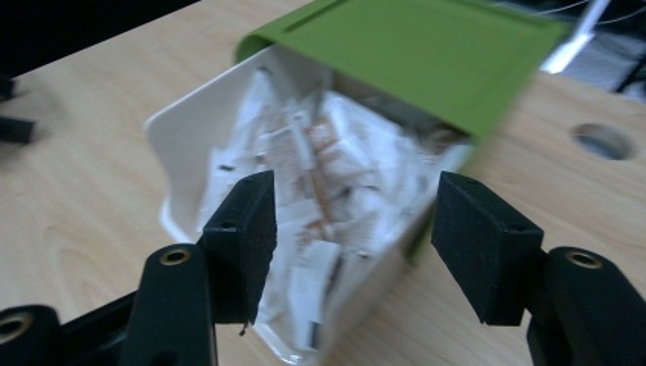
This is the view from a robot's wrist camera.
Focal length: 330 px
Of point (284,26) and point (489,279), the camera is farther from point (284,26).
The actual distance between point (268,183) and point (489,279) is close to 6.1 centimetres.
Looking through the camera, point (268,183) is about 9.5 centimetres away.
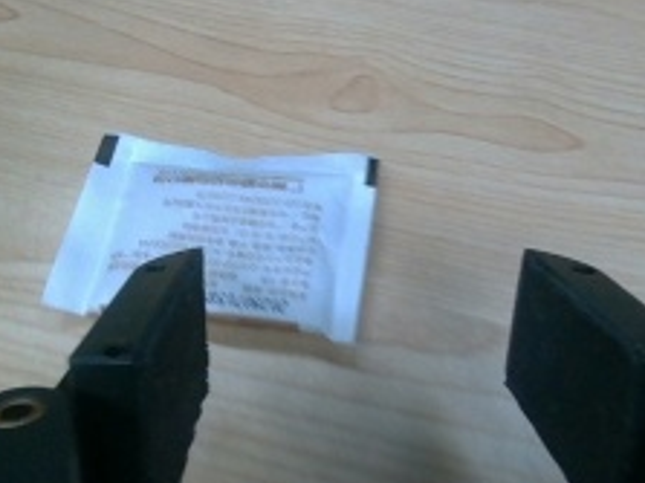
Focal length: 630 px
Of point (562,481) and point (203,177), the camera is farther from point (203,177).
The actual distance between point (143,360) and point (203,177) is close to 8.6 centimetres.
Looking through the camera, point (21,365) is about 13.0 centimetres away.
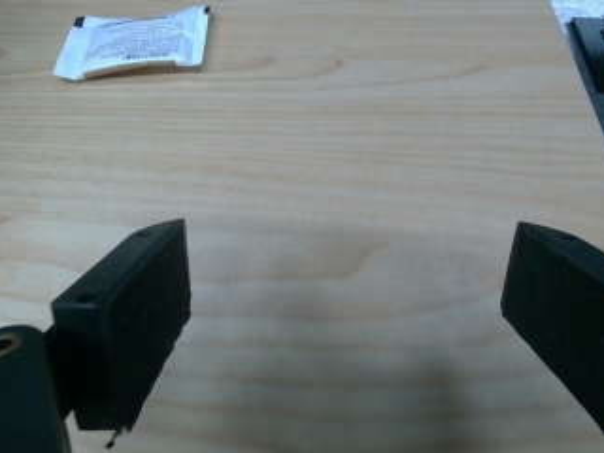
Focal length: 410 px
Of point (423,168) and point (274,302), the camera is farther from point (423,168).
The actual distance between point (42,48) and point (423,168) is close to 19.4 centimetres.
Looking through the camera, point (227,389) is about 11.9 centimetres away.
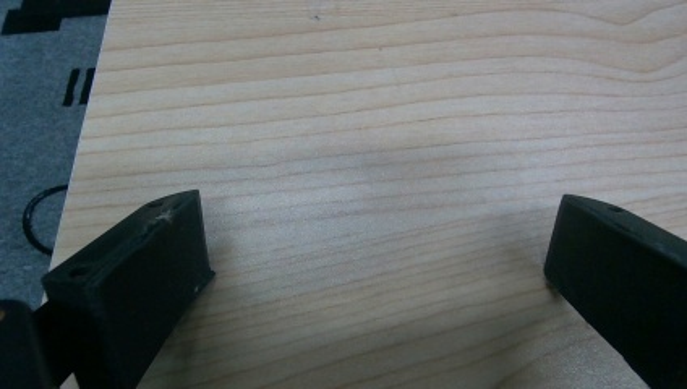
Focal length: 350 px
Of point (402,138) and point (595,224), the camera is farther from point (402,138).
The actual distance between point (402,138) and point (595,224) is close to 6.4 centimetres.
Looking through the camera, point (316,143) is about 12.2 centimetres away.
